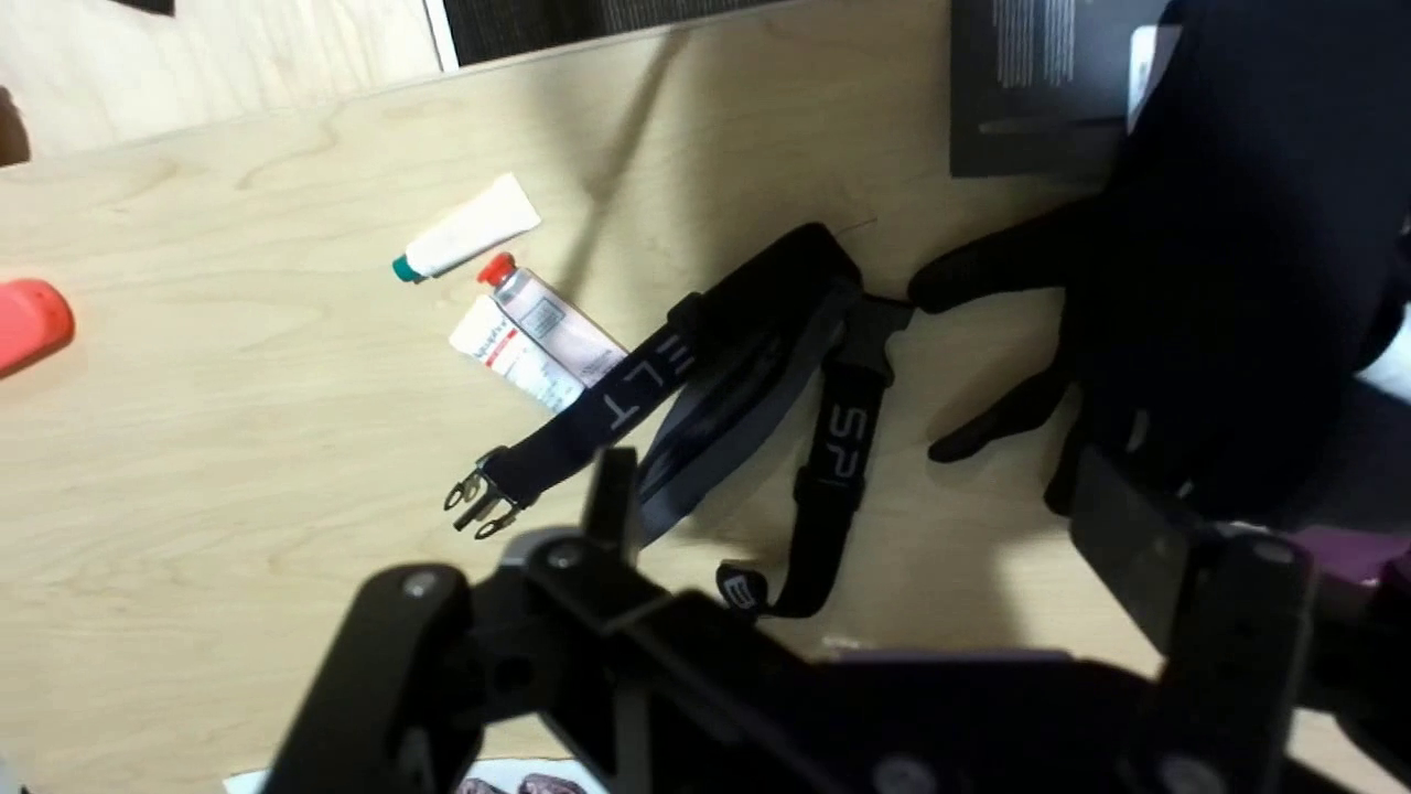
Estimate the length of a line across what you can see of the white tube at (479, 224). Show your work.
Real span ≈ 6.9 cm
Endpoints: (396, 276), (526, 196)
Span in pixels = sqrt((526 - 396)^2 + (276 - 196)^2) = 153 px
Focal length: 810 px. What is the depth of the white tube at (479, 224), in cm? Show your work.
Depth = focal length * real span / span in pixels = 810 * 6.9 / 153 = 36.5 cm
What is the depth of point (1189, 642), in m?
0.091
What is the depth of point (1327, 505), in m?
0.304
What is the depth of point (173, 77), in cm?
42.3
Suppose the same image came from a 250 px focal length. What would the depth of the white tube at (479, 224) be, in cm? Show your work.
Depth = focal length * real span / span in pixels = 250 * 6.9 / 153 = 11.3 cm
